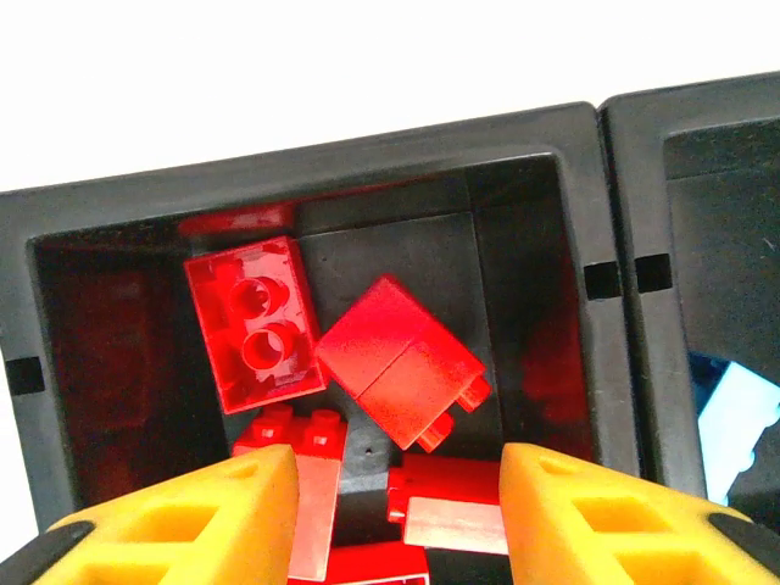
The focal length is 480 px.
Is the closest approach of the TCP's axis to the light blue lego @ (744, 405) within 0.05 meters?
no

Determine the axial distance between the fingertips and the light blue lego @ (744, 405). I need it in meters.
Around 0.042 meters forward.

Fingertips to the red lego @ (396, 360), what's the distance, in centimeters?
4.4 centimeters in a straight line.

